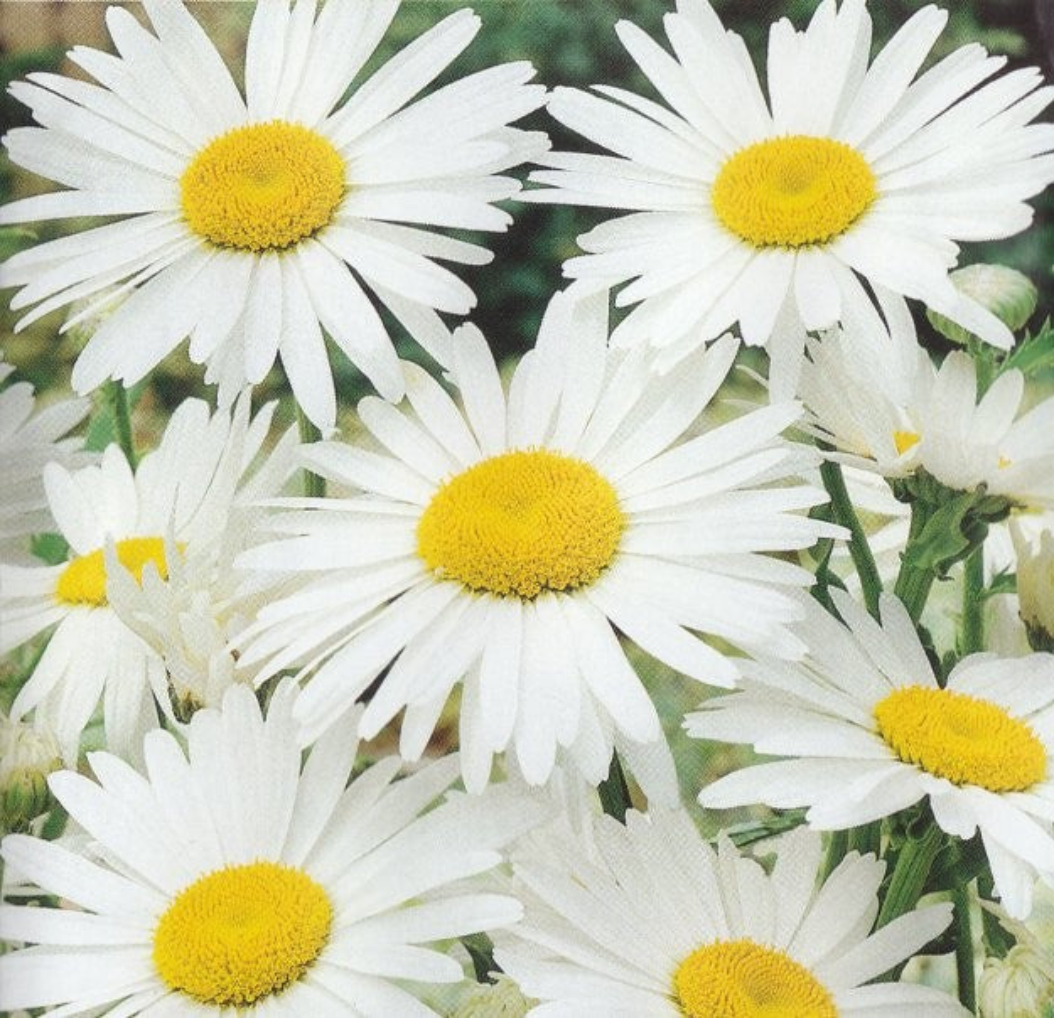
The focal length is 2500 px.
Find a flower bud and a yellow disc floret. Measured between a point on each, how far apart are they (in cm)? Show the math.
Flower bud: pixel (990, 297), depth ≈ 35.3 cm
Yellow disc floret: pixel (521, 525), depth ≈ 33.3 cm
Gap in the image plane ≈ 7.4 cm
Depth gap = 35.3 − 33.3 = 2.0 cm
Distance = √(gap in the image plane² + depth gap²) = √(7.4² + 2.0²) = 7.7 cm
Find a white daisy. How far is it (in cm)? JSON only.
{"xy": [540, 548], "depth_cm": 33.1}
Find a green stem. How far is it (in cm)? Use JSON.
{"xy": [855, 535], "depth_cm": 35.5}
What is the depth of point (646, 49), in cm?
36.7
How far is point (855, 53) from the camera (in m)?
0.36
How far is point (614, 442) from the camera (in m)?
0.35
